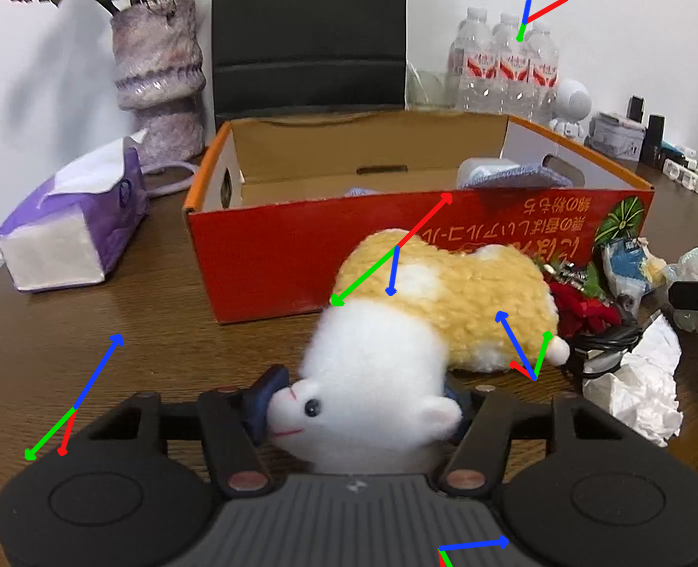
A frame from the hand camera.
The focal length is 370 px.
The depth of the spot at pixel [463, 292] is 139 mm.
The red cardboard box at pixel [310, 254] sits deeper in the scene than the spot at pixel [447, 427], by 85 mm.
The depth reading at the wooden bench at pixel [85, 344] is 191 mm.
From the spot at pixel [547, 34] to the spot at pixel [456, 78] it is 204 mm.
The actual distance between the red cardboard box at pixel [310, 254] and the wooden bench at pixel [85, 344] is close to 156 mm.
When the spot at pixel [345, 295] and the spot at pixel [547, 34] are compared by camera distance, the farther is the spot at pixel [547, 34].
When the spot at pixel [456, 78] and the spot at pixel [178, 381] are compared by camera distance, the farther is the spot at pixel [456, 78].
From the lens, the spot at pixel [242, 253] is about 178 mm away.
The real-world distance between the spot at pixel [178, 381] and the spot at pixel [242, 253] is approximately 74 mm.
